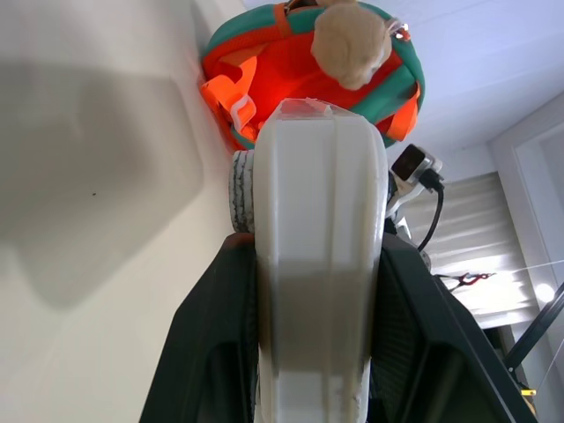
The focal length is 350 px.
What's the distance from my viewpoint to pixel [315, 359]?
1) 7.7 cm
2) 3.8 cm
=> 1)
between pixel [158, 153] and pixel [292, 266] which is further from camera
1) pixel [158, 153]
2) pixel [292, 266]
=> 1)
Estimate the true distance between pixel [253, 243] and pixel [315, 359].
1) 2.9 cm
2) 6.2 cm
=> 1)
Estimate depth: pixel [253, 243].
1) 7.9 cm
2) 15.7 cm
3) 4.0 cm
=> 1)
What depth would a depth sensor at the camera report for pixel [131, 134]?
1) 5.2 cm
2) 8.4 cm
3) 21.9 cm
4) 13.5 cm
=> 3)
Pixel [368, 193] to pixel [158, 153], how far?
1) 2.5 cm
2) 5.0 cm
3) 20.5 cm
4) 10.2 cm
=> 3)
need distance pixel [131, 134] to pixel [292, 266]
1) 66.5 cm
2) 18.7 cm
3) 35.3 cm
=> 2)
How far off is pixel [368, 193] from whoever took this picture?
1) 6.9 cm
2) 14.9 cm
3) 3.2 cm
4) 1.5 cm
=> 1)
